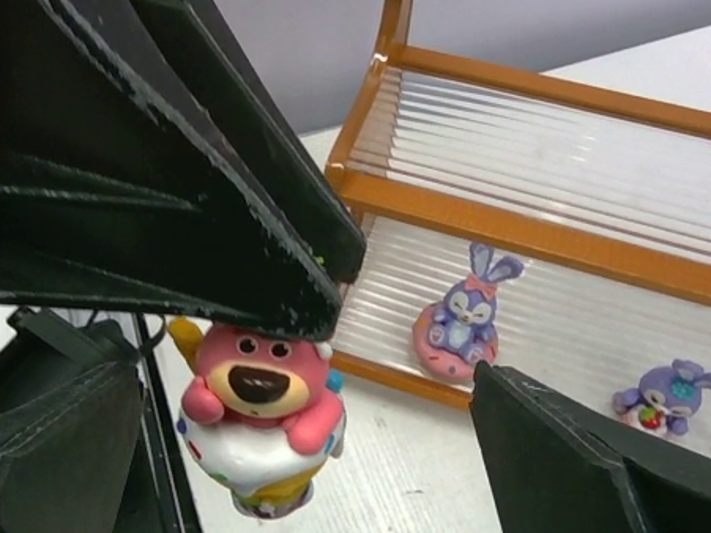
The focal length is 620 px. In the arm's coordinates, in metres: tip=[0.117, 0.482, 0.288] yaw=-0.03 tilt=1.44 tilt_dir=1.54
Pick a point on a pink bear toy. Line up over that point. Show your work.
Pink bear toy: pixel (265, 382)
Where the gripper would land: (296, 352)
Gap right in the image ≈ -0.006 m
Gap up in the image ≈ -0.013 m
Image right, in the arm's axes = (cos(yaw), sin(yaw)) = (cos(-0.03), sin(-0.03)) = (1.000, -0.030)
Image up, in the arm's axes = (-sin(yaw), cos(yaw)) = (0.030, 1.000)
Move = gap right * image right + gap up * image up = -0.006 * (1.000, -0.030) + (-0.013) * (0.030, 1.000) = (-0.006, -0.013) m
Goal = tip + move = (0.117, 0.482) + (-0.006, -0.013) = (0.111, 0.469) m
Length of the move = sqrt((-0.006)^2 + (-0.013)^2) = 0.014 m
Lined up already (within 0.02 m)? 0.014 < 0.02, so yes
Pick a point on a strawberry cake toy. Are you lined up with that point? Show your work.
Strawberry cake toy: pixel (260, 424)
Where the gripper would land: (296, 352)
Gap right in the image ≈ -0.007 m
Gap up in the image ≈ -0.018 m
Image right, in the arm's axes = (cos(yaw), sin(yaw)) = (cos(-0.03), sin(-0.03)) = (1.000, -0.030)
Image up, in the arm's axes = (-sin(yaw), cos(yaw)) = (0.030, 1.000)
Move = gap right * image right + gap up * image up = -0.007 * (1.000, -0.030) + (-0.018) * (0.030, 1.000) = (-0.008, -0.018) m
Goal = tip + move = (0.117, 0.482) + (-0.008, -0.018) = (0.109, 0.464) m
Length of the move = sqrt((-0.008)^2 + (-0.018)^2) = 0.01970 m
Lined up (within 0.02 m)? 0.01970 < 0.02, so yes
